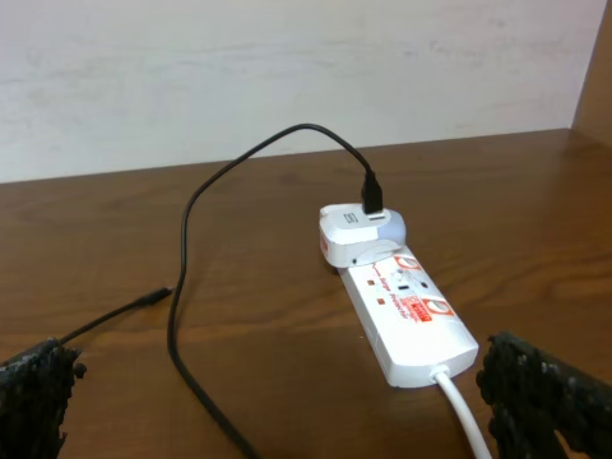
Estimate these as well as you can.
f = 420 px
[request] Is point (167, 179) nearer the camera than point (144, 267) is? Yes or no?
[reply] No
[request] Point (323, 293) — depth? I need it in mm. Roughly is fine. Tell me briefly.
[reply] It's about 356 mm away.
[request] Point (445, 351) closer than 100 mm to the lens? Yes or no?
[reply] No
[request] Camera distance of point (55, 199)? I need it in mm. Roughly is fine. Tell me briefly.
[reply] Depth: 504 mm.
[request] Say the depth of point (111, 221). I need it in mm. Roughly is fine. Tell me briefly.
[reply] The depth is 458 mm.
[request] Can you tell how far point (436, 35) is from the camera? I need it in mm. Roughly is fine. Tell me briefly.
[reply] Roughly 569 mm.
